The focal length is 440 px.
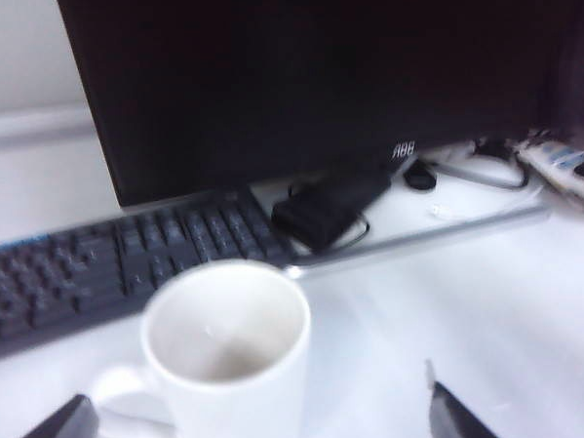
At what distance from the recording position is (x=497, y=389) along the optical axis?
0.33 m

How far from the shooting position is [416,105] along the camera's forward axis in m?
0.41

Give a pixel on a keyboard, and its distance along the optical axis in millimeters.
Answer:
(98, 269), 404 millimeters

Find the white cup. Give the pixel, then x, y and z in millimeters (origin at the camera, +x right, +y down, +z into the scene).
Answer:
(225, 350), at (-43, 86, 288)

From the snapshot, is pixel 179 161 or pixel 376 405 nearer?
pixel 376 405

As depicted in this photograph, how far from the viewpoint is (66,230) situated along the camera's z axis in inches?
17.85

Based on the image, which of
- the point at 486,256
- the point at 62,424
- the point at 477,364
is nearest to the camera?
the point at 62,424

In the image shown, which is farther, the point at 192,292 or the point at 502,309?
the point at 502,309

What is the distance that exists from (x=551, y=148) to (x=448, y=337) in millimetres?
439

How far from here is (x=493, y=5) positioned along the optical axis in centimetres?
37.6

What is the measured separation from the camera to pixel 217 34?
319mm

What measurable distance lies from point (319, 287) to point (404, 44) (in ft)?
0.74

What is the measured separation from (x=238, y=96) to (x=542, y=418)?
32.5cm

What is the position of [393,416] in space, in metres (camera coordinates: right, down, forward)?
(0.072, 0.140, 0.311)

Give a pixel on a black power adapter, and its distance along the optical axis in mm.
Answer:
(328,210), 459 mm

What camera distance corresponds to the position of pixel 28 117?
0.48m

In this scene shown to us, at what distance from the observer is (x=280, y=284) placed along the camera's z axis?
250 mm

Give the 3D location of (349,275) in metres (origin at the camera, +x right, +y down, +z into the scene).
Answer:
(0.056, 0.055, 0.427)

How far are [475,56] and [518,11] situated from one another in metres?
0.05

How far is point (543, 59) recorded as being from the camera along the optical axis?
427mm
